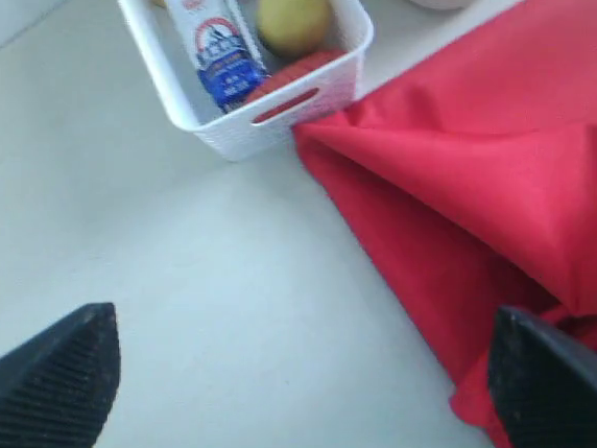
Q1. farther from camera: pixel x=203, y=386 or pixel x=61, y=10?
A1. Farther: pixel x=61, y=10

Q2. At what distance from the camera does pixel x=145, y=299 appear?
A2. 406 mm from the camera.

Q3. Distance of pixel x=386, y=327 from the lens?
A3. Close to 374 mm.

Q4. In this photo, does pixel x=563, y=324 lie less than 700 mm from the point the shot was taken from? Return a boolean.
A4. true

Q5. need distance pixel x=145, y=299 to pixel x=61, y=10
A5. Roughly 289 mm in a straight line.

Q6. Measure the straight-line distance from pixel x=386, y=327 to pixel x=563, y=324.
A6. ~117 mm

